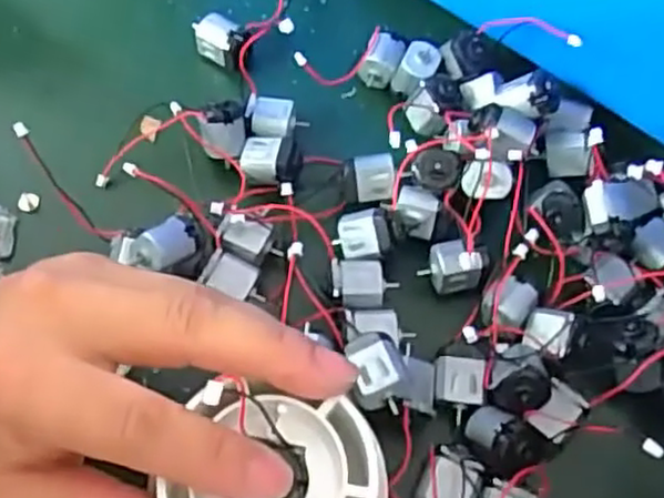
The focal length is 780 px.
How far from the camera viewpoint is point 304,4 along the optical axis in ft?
1.234

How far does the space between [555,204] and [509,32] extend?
0.080 m

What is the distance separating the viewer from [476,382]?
0.923 feet

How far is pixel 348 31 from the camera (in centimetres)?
36.7

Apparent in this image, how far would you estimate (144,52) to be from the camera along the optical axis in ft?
1.187

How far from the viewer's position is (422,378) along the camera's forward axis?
10.97 inches

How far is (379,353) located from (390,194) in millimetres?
73

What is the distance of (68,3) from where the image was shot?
37.8 cm

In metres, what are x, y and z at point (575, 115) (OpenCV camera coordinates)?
(0.102, -0.056, 0.325)

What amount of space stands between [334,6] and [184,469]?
0.261 m

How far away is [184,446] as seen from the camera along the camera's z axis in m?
0.185

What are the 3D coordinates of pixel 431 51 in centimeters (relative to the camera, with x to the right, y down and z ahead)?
(4.3, -8.5, 33.2)

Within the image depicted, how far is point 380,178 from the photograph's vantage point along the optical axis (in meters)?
0.310

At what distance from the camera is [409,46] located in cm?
33.3

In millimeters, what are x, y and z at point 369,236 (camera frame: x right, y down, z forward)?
(14, -5, 300)

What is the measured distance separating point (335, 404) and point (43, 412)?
7.1 centimetres

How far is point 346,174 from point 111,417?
0.157 metres
